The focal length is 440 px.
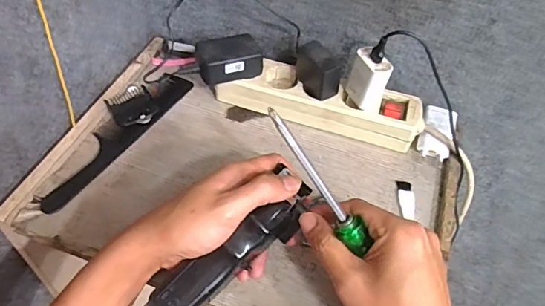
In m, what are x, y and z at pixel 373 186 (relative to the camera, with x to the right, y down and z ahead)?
(0.105, 0.034, 0.459)

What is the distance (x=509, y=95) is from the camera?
1.561 ft

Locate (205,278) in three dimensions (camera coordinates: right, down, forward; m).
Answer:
(-0.053, 0.099, 0.349)

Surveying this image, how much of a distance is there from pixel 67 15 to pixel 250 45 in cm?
18.2

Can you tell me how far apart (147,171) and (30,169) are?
0.11m

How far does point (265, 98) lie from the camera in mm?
496

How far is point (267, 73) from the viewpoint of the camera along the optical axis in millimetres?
506

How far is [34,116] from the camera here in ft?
1.37

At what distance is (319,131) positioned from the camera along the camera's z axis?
0.50 meters

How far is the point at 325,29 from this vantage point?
0.49 meters

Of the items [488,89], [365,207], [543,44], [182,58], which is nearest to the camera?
[365,207]

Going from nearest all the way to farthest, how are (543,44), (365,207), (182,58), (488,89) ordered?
(365,207), (543,44), (488,89), (182,58)

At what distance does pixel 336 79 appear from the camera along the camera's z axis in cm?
46.9

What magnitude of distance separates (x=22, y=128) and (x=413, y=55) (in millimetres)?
402

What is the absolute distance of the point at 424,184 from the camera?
0.46 m

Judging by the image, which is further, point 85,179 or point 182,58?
point 182,58

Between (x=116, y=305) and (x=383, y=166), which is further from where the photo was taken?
(x=383, y=166)

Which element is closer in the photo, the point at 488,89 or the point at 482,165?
the point at 488,89

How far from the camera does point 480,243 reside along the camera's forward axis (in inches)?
26.00

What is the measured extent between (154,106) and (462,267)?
54.3cm

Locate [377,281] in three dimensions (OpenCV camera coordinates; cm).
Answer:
(7.1, 8.6, 29.7)

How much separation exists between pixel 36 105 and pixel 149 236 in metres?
0.19

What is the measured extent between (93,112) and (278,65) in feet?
0.70
